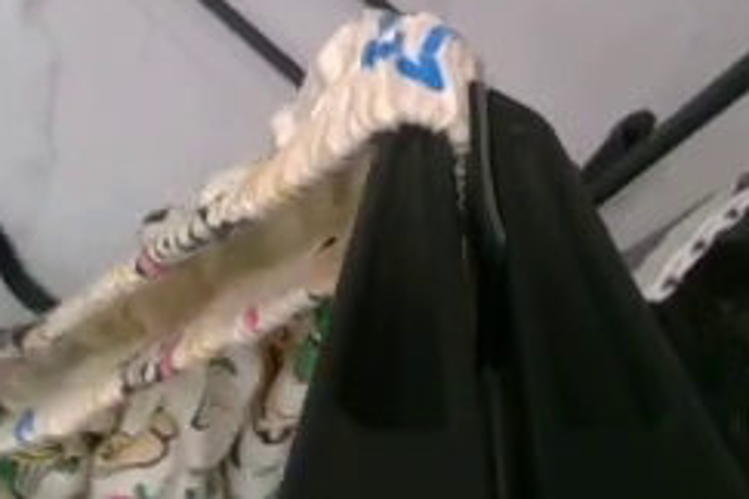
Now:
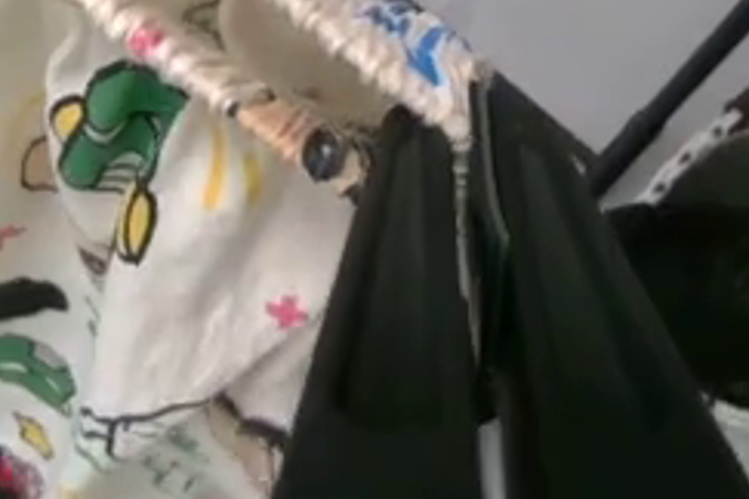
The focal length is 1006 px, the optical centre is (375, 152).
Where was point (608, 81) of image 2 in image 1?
[592, 83]
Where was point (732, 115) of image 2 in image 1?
out of view
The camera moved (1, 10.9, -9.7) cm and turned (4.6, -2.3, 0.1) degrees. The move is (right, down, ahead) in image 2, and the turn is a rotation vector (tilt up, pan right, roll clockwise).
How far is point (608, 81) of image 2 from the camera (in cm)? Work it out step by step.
In image 1: (592, 83)
Lens distortion: small
Corrected for the turn = (592, 83) rotated by (-4.6, 2.3, -0.1) degrees = (634, 163)
Shift in y = 163 - 81 = 82 px
Pixels from centre = 163 - 152 = 11 px
Depth = (focal length * move down - pixels from centre * move ahead) / shift = (1006 * 10.9 - 11 * (-9.7)) / 82 = (10965.4 - (-106.7)) / 82 = 11072.1 / 82 = 135.0 cm
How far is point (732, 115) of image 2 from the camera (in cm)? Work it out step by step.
In image 1: out of view, so can't triangulate
Estimated depth: about 75.4 cm
